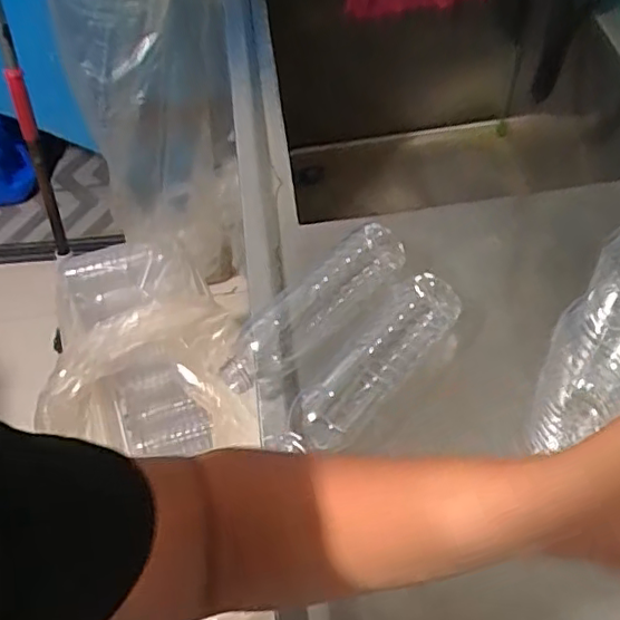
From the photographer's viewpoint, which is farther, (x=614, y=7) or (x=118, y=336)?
(x=118, y=336)

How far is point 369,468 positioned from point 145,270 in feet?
2.882

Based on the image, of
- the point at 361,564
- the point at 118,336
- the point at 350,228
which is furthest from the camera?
the point at 118,336

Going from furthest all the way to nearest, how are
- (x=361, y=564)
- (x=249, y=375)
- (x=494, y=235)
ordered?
(x=494, y=235), (x=249, y=375), (x=361, y=564)

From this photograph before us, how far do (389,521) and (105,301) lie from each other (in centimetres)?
94.7

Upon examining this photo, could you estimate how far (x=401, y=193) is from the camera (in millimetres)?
1332

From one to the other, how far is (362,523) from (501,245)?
0.520 metres

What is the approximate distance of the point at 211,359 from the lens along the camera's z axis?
1.105 m

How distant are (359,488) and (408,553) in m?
0.034

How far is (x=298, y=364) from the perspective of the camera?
578mm

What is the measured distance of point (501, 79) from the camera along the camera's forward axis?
123.1 cm

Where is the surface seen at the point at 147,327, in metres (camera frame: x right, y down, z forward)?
(-0.256, 0.027, 1.032)

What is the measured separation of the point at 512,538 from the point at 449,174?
3.682 ft

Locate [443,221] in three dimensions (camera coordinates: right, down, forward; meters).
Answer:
(0.146, -0.097, 0.716)

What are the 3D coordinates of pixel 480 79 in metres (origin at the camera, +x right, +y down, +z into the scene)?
(0.333, -0.451, 1.280)

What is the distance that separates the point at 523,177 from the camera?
1.272 meters

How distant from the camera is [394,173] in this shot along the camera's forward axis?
4.288 ft

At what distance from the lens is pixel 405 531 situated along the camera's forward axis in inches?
10.99

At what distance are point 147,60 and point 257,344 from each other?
964 millimetres

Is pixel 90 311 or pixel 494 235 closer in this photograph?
pixel 494 235

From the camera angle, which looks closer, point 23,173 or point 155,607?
point 155,607

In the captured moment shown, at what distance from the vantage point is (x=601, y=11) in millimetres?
884

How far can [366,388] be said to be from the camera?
1.876ft
